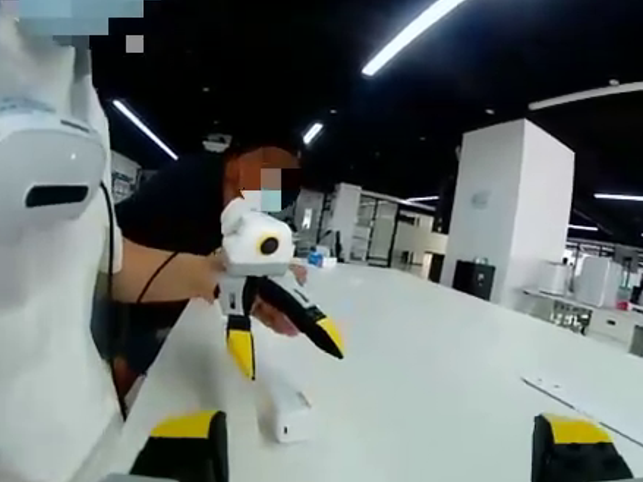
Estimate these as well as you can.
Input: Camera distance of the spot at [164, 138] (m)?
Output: about 5.60 m
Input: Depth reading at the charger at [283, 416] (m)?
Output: about 0.24 m
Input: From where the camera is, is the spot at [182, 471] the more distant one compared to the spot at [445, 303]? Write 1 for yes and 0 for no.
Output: 0
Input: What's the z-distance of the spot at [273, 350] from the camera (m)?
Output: about 0.47 m
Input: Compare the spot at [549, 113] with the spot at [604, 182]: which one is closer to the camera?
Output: the spot at [549, 113]
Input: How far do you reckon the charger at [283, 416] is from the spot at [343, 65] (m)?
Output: about 3.46 m
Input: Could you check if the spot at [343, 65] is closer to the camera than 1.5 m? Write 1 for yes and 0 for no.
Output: 0
